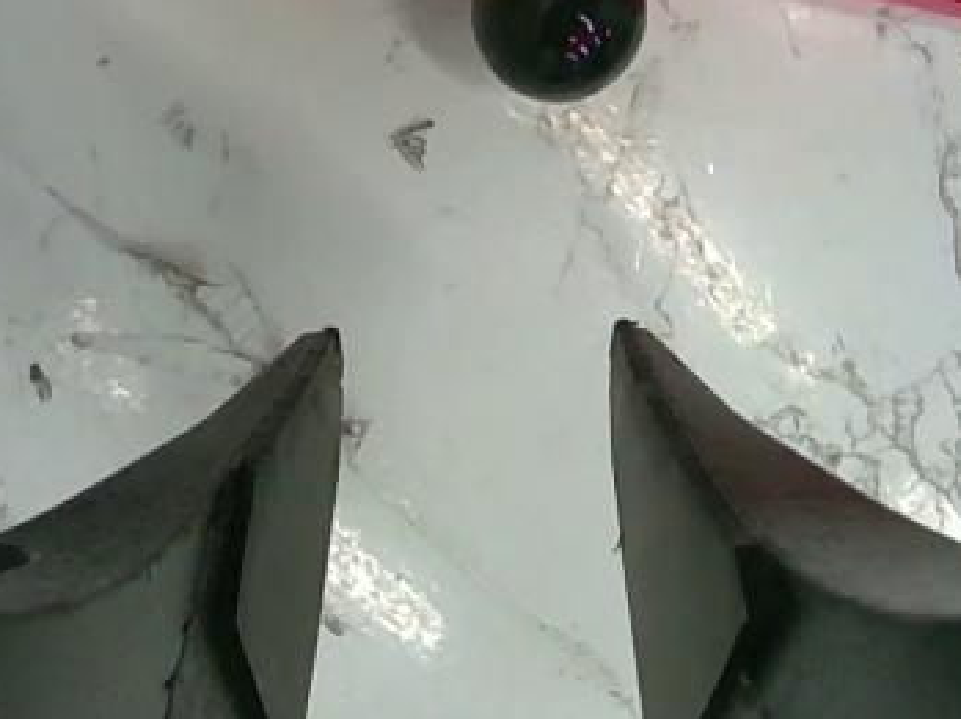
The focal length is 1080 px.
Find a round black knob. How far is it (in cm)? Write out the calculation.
Location: (560, 9)
Opposite edges: (476, 4), (640, 37)
Span in the image = sqrt((640 - 476)**2 + (37 - 4)**2) = 167 px
True span ~ 2.9 cm
Depth = focal length * true span / span in the image = 1080 * 2.9 / 167 = 18.8 cm
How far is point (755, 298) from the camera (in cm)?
23.6
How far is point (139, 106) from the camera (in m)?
0.202
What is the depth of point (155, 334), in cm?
21.0
